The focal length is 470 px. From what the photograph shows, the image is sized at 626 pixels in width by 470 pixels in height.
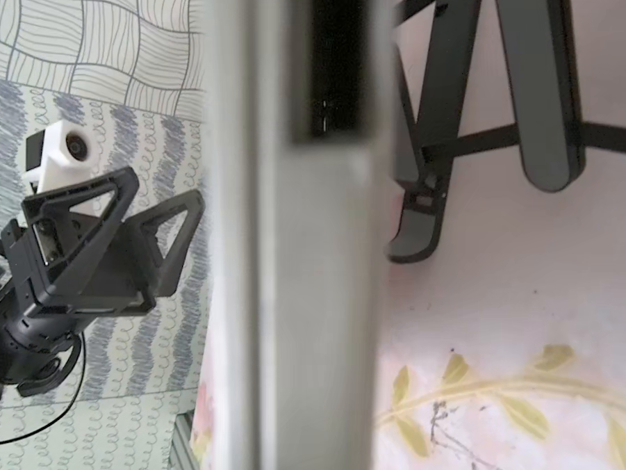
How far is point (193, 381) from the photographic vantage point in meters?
0.669

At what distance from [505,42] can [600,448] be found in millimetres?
158

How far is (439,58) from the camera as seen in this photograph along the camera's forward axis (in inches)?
11.05

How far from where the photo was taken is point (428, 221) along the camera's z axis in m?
0.275

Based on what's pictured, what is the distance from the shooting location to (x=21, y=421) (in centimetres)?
55.6

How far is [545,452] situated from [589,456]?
2.0 centimetres

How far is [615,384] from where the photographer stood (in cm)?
19.3

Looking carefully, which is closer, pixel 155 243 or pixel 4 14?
pixel 155 243

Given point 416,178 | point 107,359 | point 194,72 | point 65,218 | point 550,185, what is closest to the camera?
point 550,185

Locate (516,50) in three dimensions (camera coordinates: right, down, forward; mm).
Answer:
(76, -64, 182)

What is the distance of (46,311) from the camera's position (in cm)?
28.5

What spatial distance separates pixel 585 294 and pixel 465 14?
0.153m

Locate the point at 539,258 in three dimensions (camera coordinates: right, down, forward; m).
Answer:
(0.106, 0.011, 0.224)

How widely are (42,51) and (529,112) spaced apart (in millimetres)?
472

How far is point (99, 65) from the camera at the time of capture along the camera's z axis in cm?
49.9

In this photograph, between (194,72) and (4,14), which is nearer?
(4,14)

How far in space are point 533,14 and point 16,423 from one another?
2.153 ft

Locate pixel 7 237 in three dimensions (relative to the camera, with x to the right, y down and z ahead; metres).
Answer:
(-0.198, 0.002, 0.295)

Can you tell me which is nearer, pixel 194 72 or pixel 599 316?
pixel 599 316

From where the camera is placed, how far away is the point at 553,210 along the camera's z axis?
0.220m

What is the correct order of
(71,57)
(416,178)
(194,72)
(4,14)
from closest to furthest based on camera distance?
1. (416,178)
2. (4,14)
3. (71,57)
4. (194,72)

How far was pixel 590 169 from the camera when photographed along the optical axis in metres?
0.208

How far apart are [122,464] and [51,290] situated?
0.485m
